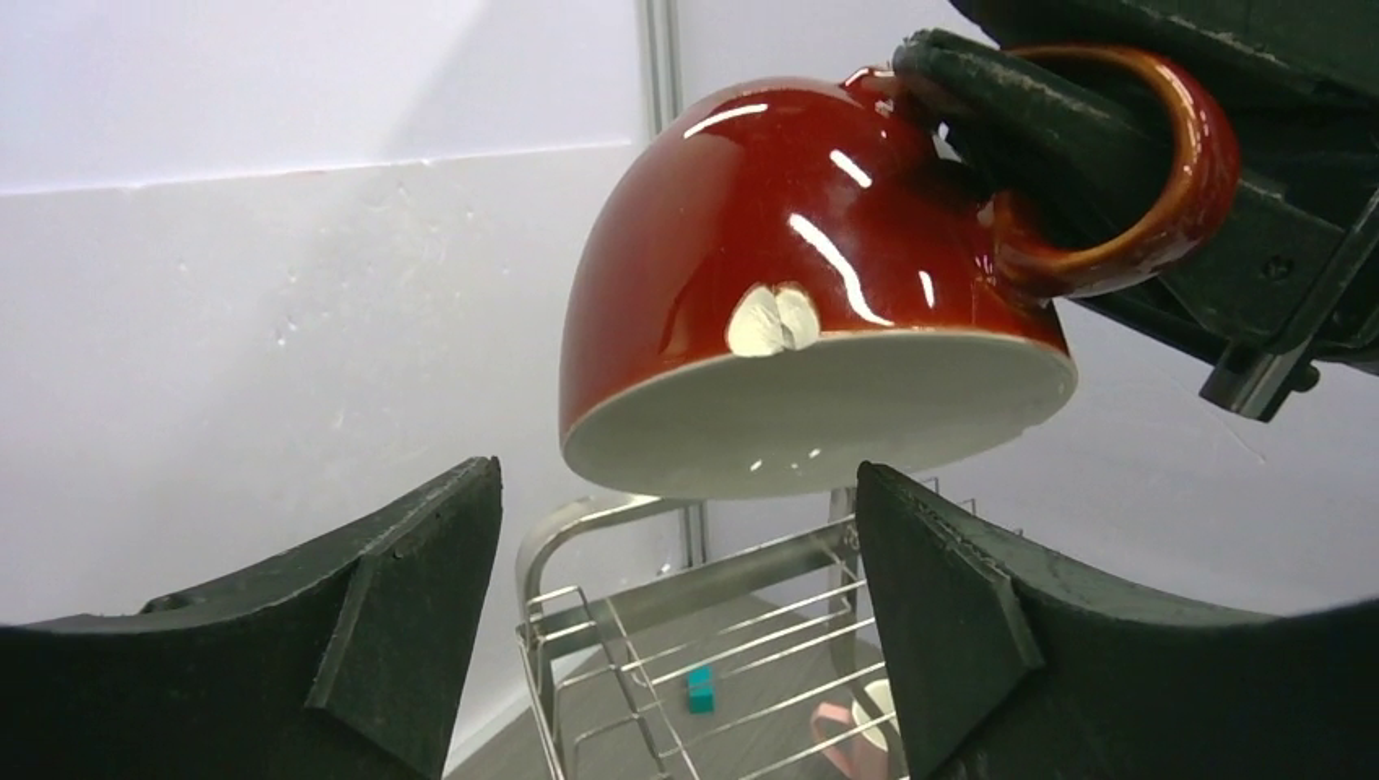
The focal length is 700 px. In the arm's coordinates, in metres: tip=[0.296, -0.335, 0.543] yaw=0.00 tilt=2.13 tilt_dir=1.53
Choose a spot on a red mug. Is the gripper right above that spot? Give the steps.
Red mug: pixel (817, 332)
Going straight down, the gripper lands at: (677, 478)
Offset right in the image ≈ 0.025 m
Offset up in the image ≈ -0.030 m (measured in the arm's xy plane; from this camera angle, the point appears above the landing spot)
Image right, in the arm's axes = (cos(yaw), sin(yaw)) = (cos(0.00), sin(0.00)) = (1.000, 0.000)
Image up, in the arm's axes = (-sin(yaw), cos(yaw)) = (0.000, 1.000)
Move = offset right × image right + offset up × image up = 0.025 × (1.000, 0.000) + (-0.030) × (0.000, 1.000) = (0.025, -0.030) m
New position = tip + move = (0.296, -0.335) + (0.025, -0.030) = (0.321, -0.365) m
Length of the move = √(0.025² + (-0.030)²) = 0.039 m
Lined up (within 0.02 m)? 0.039 ≥ 0.02, so no
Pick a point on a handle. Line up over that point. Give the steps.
Handle: pixel (1051, 272)
Going straight down, the gripper lands at: (677, 478)
Offset right in the image ≈ 0.063 m
Offset up in the image ≈ -0.026 m (measured in the arm's xy plane; from this camera angle, the point appears above the landing spot)
Image right, in the arm's axes = (cos(yaw), sin(yaw)) = (cos(0.00), sin(0.00)) = (1.000, 0.000)
Image up, in the arm's axes = (-sin(yaw), cos(yaw)) = (0.000, 1.000)
Move = offset right × image right + offset up × image up = 0.063 × (1.000, 0.000) + (-0.026) × (0.000, 1.000) = (0.063, -0.026) m
New position = tip + move = (0.296, -0.335) + (0.063, -0.026) = (0.359, -0.361) m
Length of the move = √(0.063² + (-0.026)²) = 0.068 m
Lined up to begin with (within 0.02 m)? 0.068 ≥ 0.02, so no
